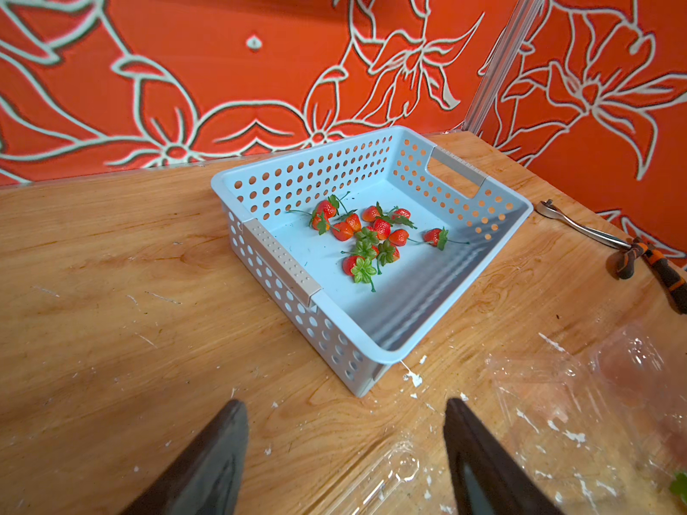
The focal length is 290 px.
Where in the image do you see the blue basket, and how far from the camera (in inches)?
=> (x=375, y=352), 6.8 inches
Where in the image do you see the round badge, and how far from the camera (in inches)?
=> There isn't a round badge in this view.
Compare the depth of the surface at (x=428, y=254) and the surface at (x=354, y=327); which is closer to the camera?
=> The surface at (x=354, y=327), by the look of it.
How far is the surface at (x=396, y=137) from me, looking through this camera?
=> 16.2 inches.
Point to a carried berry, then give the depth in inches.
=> The camera can't see the carried berry from here.
